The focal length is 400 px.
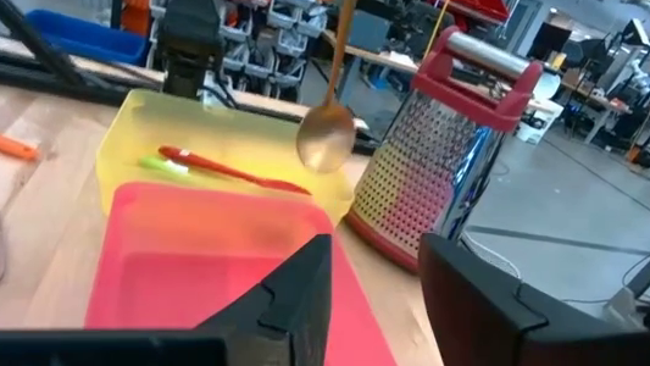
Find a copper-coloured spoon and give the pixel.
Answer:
[326,137]

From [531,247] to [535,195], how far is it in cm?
104.4

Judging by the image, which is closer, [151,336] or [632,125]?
[151,336]

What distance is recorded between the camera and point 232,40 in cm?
212.3

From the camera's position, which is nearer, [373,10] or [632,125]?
[373,10]

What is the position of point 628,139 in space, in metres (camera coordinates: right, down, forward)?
(4.112, -0.587, 5.171)

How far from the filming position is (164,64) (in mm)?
575

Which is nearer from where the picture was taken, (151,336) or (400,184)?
(151,336)

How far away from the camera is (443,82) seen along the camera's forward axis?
0.437m

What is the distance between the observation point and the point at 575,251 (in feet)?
8.911

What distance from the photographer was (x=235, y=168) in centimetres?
54.8

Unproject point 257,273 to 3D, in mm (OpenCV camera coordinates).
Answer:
(-65, 89, 389)

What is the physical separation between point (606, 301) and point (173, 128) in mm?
2654

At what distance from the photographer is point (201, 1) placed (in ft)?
1.745

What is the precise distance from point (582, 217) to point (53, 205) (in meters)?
3.910

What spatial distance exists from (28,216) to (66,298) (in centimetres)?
10.5

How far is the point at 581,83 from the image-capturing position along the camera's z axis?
5.057m

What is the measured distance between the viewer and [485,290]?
7.0cm
